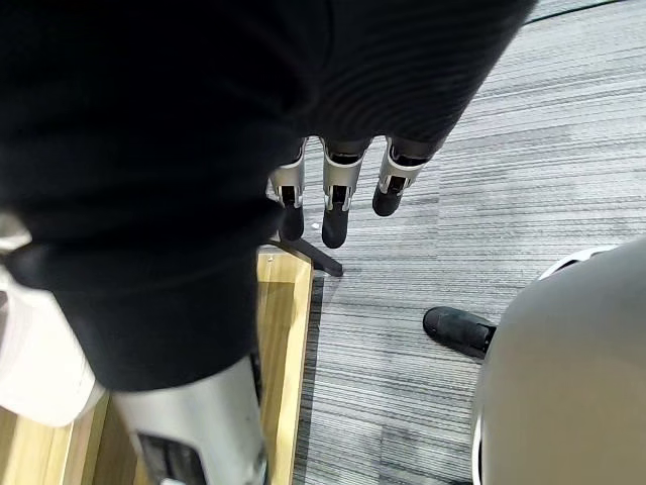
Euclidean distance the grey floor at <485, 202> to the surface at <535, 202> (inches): 3
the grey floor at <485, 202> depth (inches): 21
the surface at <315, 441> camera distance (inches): 23
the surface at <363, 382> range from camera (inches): 22
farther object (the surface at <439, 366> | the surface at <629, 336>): surface at <439, 366>
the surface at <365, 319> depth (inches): 23
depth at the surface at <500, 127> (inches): 22
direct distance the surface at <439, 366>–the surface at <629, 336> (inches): 18
